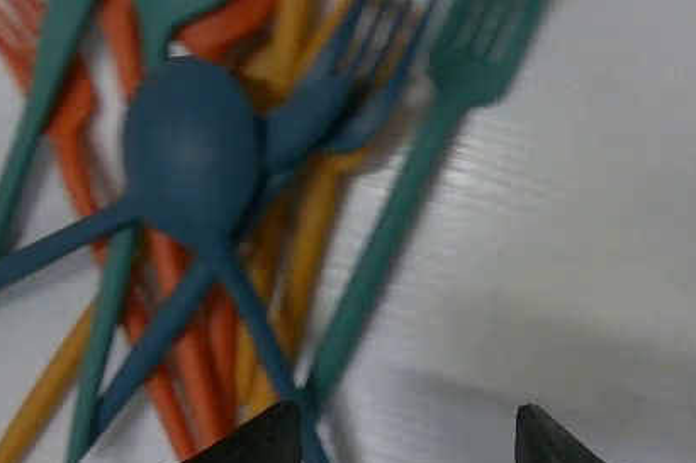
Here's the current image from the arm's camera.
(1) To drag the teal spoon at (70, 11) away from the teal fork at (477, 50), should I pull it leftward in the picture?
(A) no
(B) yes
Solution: B
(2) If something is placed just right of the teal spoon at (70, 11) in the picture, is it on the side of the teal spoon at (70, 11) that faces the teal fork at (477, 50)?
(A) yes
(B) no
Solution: A
